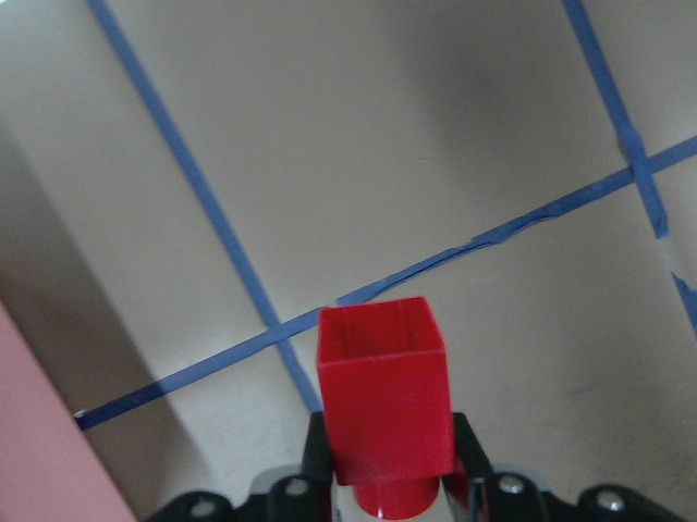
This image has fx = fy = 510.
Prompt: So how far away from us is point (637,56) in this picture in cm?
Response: 28.3 centimetres

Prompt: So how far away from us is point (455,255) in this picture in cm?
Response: 30.0 centimetres

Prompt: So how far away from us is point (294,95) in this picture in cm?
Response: 28.7 centimetres

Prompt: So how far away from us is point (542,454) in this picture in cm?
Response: 32.1 centimetres

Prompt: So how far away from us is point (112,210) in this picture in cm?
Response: 29.8 centimetres

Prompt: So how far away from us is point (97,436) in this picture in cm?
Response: 32.0 centimetres

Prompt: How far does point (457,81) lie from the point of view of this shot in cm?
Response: 28.6 centimetres

